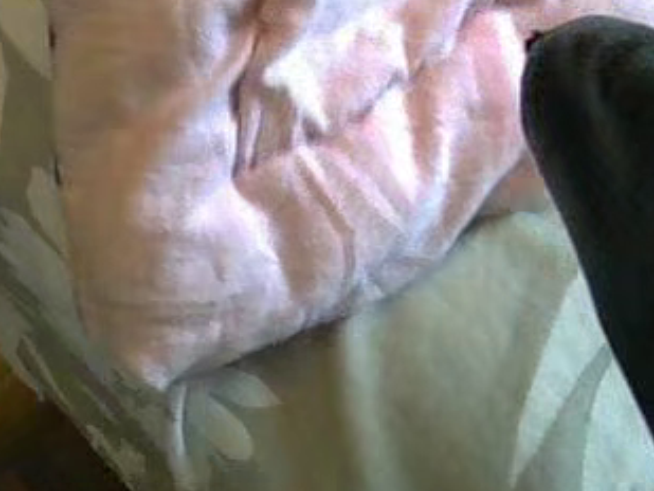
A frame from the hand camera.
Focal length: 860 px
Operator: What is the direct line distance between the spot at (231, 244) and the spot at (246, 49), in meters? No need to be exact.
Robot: 0.04
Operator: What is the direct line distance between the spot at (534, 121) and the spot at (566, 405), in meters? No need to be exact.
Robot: 0.12
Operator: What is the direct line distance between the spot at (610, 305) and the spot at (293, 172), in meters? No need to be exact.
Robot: 0.09
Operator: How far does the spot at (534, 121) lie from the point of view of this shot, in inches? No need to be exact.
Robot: 4
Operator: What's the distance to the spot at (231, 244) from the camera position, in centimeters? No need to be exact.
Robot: 17
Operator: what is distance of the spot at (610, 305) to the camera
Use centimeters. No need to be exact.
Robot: 9
